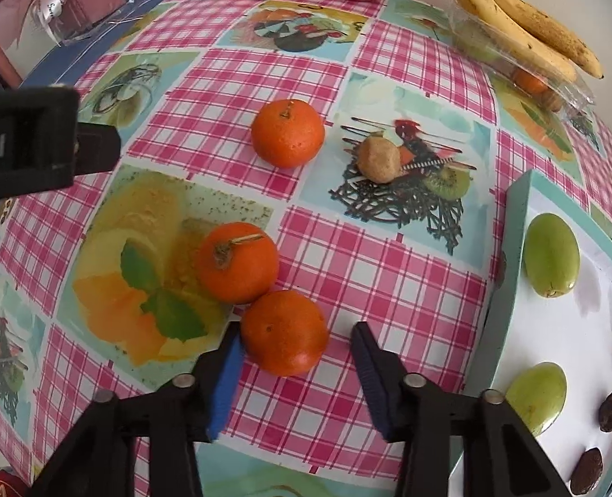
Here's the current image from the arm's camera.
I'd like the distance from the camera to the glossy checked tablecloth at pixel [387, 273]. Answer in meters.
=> About 0.134m.
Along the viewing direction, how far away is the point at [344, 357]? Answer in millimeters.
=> About 122mm.
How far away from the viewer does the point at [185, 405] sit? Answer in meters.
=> About 0.061m.
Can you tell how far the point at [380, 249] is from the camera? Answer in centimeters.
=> About 13.7cm.
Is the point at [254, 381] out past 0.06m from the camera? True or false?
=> True.
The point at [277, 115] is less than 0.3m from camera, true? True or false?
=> True.
